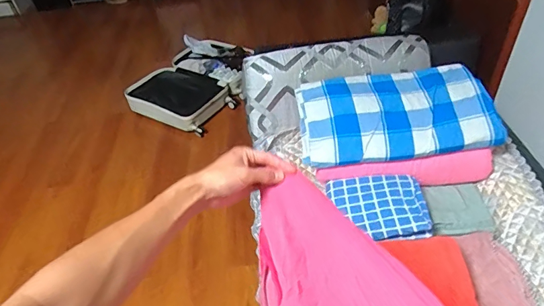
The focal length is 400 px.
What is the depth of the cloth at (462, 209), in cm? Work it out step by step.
Edges: (421, 188), (494, 229)
Physical size: about 25.5 cm
Size in pixels = sqrt((494 - 421)^2 + (229 - 188)^2) = 84 px
Distance = focal length * physical size / size in pixels = 400 * 25.5 / 84 = 121.4 cm
